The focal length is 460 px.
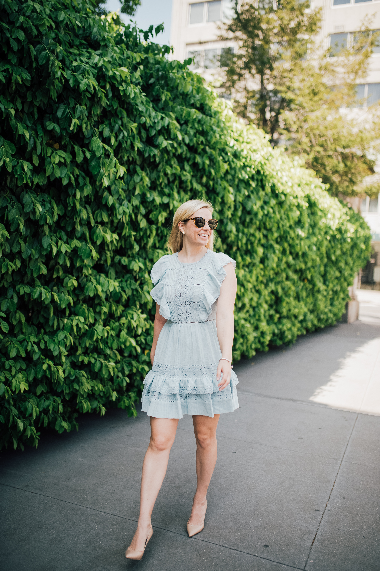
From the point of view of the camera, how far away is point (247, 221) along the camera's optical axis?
20.0 ft

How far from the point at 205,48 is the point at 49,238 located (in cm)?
2763

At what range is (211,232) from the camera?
2801 millimetres

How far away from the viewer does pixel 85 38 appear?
3586 mm

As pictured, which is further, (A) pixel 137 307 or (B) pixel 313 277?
(B) pixel 313 277

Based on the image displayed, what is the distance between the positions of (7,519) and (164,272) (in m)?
1.76

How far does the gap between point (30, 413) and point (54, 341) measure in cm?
54

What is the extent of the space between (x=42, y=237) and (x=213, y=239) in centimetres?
126

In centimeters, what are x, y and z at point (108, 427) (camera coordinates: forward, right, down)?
(442, -79, 137)

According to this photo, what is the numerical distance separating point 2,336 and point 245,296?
12.8 feet

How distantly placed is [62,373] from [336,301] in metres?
9.15

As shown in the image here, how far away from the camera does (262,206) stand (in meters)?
6.39

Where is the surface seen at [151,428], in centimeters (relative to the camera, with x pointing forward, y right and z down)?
(287, -24, 90)

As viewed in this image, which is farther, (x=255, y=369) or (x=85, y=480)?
(x=255, y=369)

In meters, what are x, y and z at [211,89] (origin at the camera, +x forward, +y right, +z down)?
(5.11, 0.24, -2.19)

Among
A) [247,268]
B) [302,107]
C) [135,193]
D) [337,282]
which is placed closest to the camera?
[135,193]

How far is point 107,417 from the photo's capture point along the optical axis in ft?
15.4

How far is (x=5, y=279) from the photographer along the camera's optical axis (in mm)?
3107

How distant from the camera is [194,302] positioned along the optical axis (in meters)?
2.61

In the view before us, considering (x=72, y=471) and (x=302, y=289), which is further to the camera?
(x=302, y=289)

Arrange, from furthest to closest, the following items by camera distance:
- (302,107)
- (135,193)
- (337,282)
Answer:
(302,107)
(337,282)
(135,193)

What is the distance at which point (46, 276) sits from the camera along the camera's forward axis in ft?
11.4

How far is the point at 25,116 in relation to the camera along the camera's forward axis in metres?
3.03
